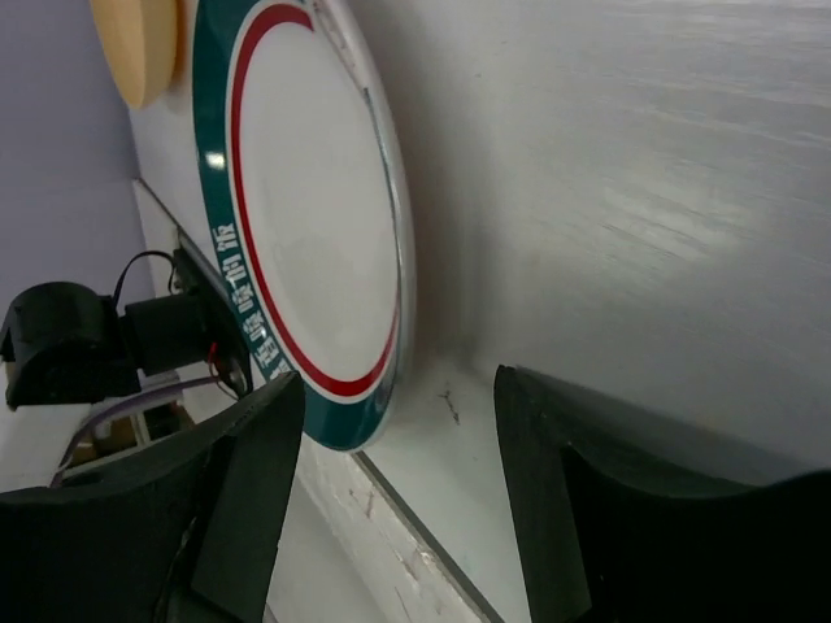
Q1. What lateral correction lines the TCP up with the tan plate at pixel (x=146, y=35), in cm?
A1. Left: 16.0 cm

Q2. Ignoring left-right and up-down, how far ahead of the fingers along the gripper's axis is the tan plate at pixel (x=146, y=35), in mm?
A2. 251 mm

